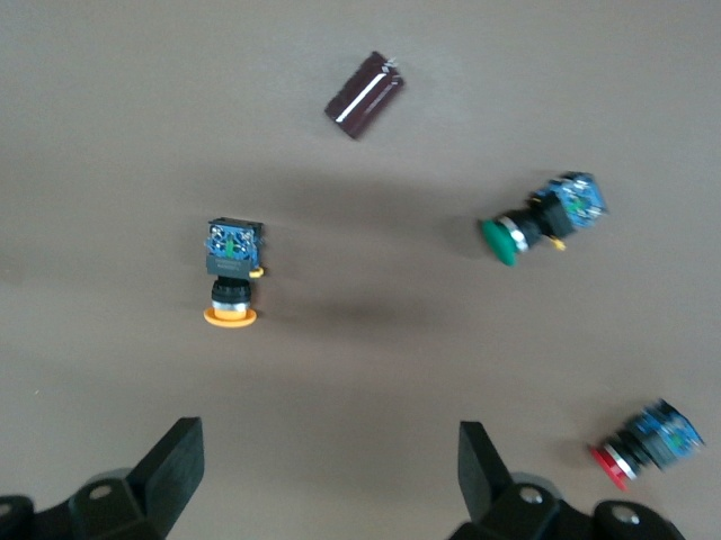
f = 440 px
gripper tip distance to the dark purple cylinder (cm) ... 21.1
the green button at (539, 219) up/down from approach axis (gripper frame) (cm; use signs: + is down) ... -7.9
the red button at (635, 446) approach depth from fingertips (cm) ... 18.5
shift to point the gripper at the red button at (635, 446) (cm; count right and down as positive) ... [24.1, 10.9]
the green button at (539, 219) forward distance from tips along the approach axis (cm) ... 15.0
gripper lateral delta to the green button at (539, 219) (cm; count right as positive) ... 13.6
